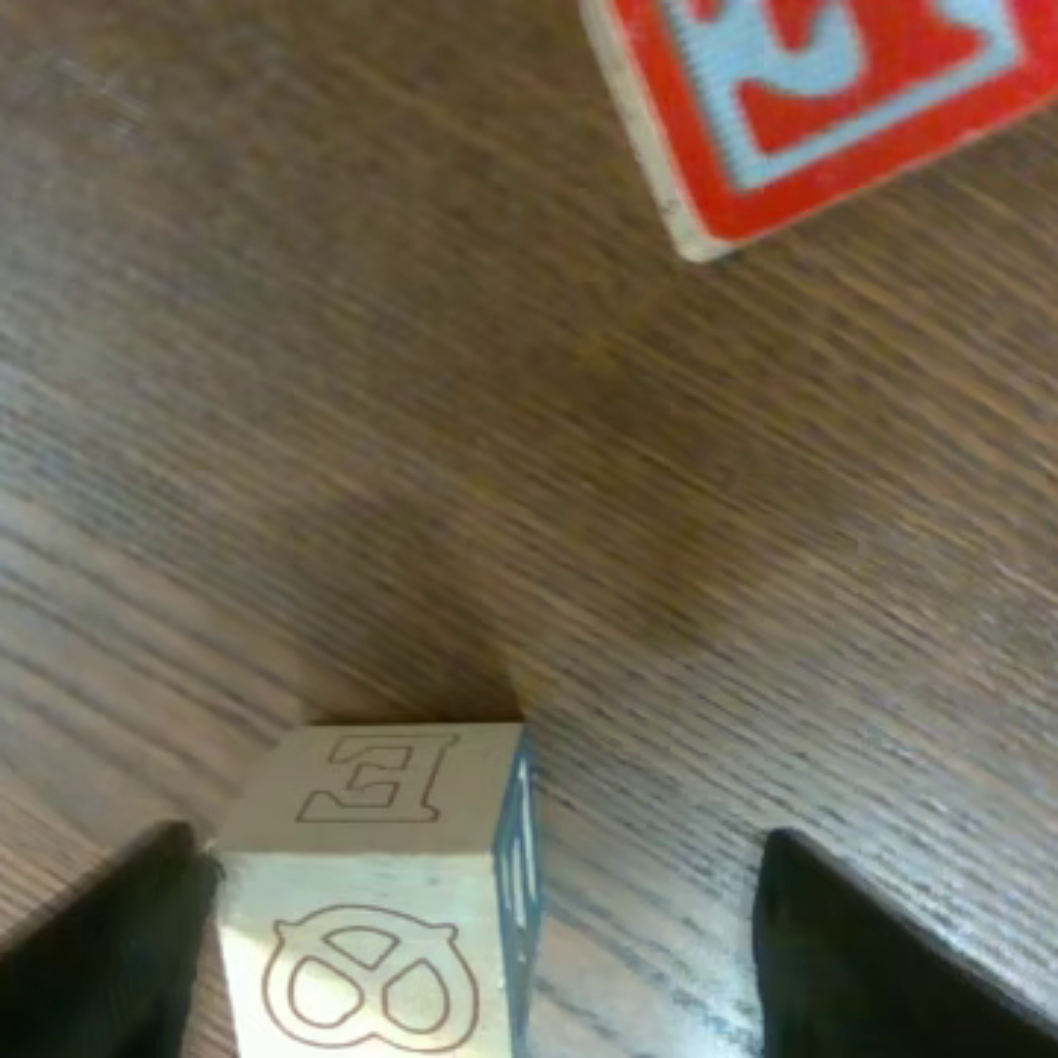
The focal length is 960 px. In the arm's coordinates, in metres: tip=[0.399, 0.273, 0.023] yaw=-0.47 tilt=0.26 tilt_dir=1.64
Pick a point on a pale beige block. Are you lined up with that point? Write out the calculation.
Pale beige block: pixel (374, 847)
Spot straight below the gripper: (471, 873)
Error right in the picture ≈ -0.010 m
Error up in the picture ≈ 0.002 m
Picture right, in the arm's axes = (cos(yaw), sin(yaw)) = (cos(-0.47), sin(-0.47)) = (0.892, -0.453)
Picture up, in the arm's axes = (-sin(yaw), cos(yaw)) = (0.453, 0.892)
Move = error right × picture right + error up × picture up = -0.010 × (0.892, -0.453) + 0.002 × (0.453, 0.892) = (-0.008, 0.006) m
Target = tip + move = (0.399, 0.273) + (-0.008, 0.006) = (0.391, 0.279) m
Distance to move = √((-0.008)² + 0.006²) = 0.010 m
Lined up (within 0.02 m)? 0.010 < 0.02, so yes
